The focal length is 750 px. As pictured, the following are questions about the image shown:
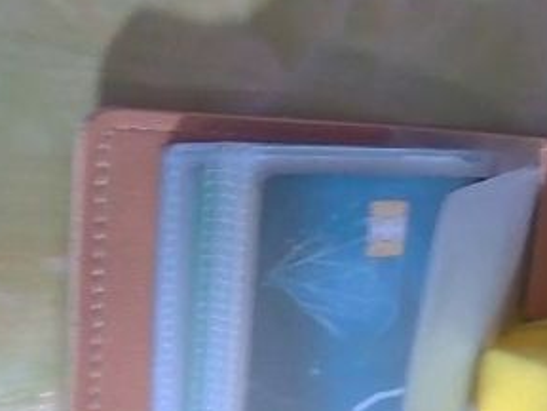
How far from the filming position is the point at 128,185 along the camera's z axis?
0.415ft

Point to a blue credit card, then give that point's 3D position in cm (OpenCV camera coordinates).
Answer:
[320, 299], at (0.9, 1.7, 13.7)

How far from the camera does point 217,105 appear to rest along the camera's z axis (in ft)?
0.449

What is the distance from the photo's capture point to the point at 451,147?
0.156 m

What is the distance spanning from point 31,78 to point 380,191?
0.061m

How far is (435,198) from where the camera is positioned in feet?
0.472

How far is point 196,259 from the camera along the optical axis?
0.129m

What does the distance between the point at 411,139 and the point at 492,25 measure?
1.34 inches

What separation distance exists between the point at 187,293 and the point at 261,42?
47 millimetres

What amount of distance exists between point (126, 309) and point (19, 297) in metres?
0.016

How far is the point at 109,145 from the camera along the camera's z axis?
126 millimetres

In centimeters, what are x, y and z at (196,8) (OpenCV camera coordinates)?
(-1.3, -3.3, 13.2)

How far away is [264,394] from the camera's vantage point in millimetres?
136

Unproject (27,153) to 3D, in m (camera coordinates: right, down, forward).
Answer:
(-0.038, -0.008, 0.125)

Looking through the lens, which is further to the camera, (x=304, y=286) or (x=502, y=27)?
(x=502, y=27)

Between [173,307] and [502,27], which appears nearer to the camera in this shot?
[173,307]

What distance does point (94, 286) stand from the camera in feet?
0.428
